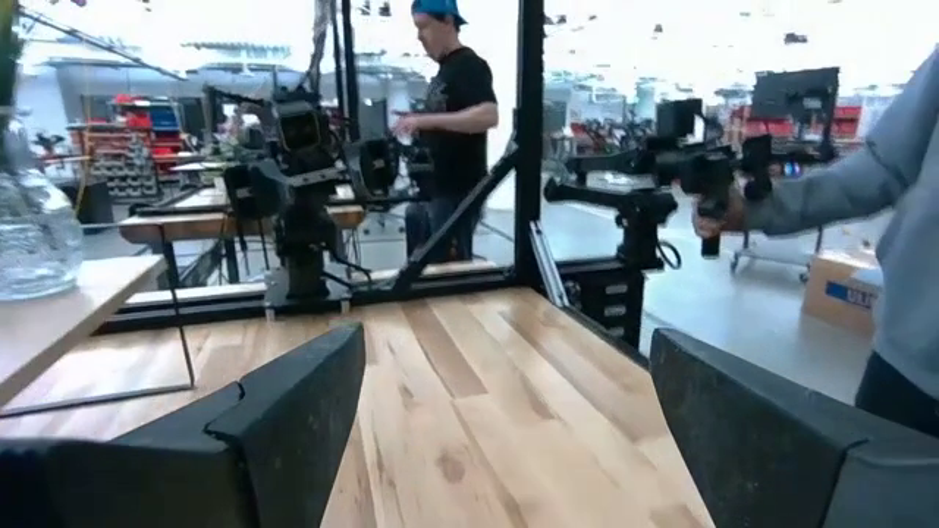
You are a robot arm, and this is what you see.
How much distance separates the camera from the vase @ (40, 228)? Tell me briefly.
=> Measured from the camera, the vase @ (40, 228) is 34.2 centimeters away.
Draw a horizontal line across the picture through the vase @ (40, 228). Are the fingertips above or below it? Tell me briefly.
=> In the picture, the fingertips are below the vase @ (40, 228).
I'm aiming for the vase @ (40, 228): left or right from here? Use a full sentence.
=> From the hand's current position, the vase @ (40, 228) is to the left.
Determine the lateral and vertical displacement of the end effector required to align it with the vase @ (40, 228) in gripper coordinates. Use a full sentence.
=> Move the gripper 32.5 centimeters to the left and 3.4 centimeters down.
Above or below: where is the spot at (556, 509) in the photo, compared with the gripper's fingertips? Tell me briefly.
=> In the photo, the spot at (556, 509) is below the gripper's fingertips.
